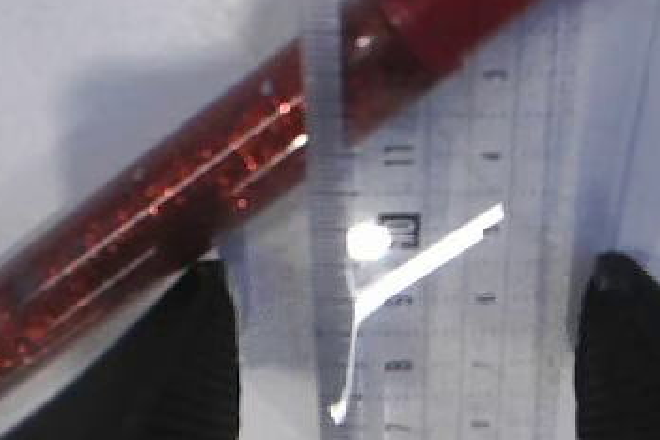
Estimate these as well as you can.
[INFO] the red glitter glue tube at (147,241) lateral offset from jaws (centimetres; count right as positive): -3
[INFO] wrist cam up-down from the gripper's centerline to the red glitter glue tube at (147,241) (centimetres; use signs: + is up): +1
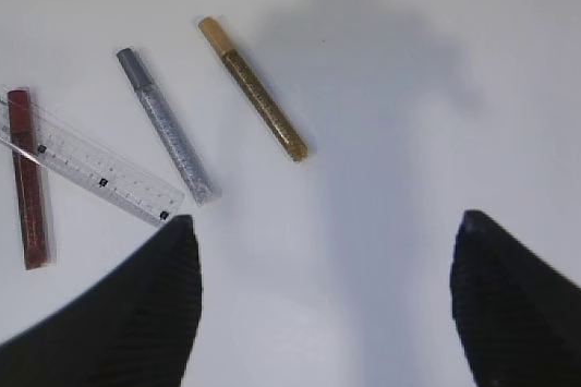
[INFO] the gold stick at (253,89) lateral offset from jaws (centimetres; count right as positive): -5
